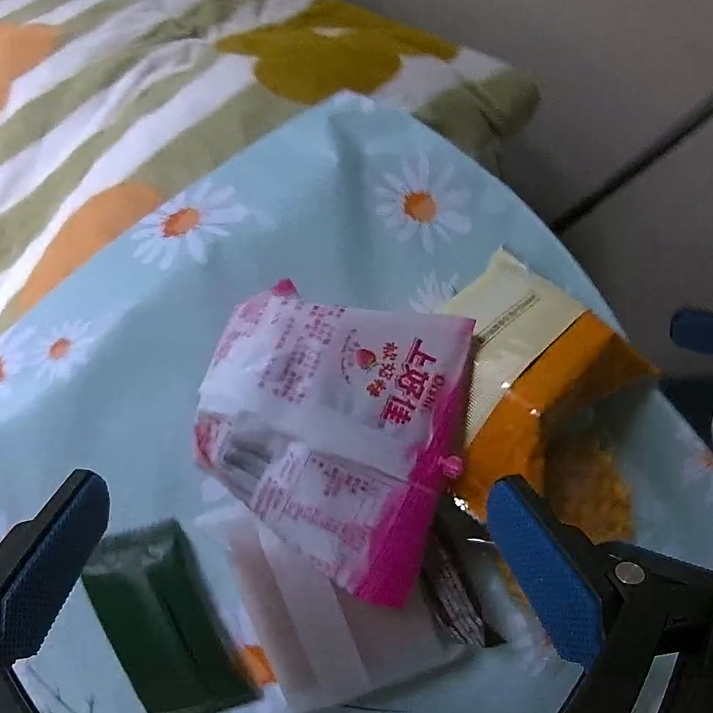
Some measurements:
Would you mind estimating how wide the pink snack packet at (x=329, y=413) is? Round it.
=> ~9 cm
